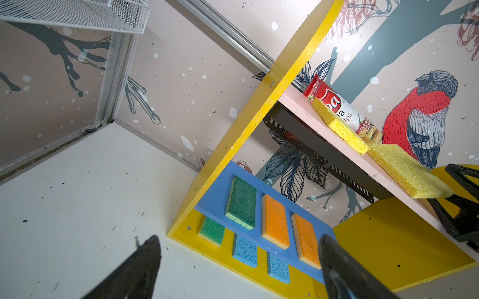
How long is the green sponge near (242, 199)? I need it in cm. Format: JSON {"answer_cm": 10.8}
